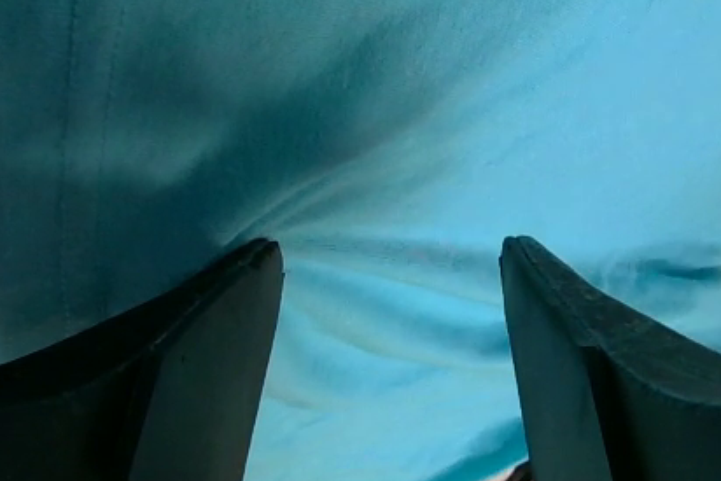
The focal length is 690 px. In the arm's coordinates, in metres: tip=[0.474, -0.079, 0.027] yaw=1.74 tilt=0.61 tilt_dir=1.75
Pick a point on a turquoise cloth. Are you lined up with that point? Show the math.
Turquoise cloth: pixel (426, 21)
Spot straight below the gripper: (343, 195)
Offset right in the image ≈ 0.024 m
Offset up in the image ≈ 0.039 m
Image right, in the arm's axes = (cos(yaw), sin(yaw)) = (cos(1.74), sin(1.74)) = (-0.168, 0.986)
Image up, in the arm's axes = (-sin(yaw), cos(yaw)) = (-0.986, -0.168)
Move = offset right × image right + offset up × image up = 0.024 × (-0.168, 0.986) + 0.039 × (-0.986, -0.168) = (-0.042, 0.017) m
Goal = tip + move = (0.474, -0.079) + (-0.042, 0.017) = (0.432, -0.062) m
Length of the move = √((-0.042)² + 0.017²) = 0.045 m
Lined up (within 0.02 m)? 0.045 ≥ 0.02, so no
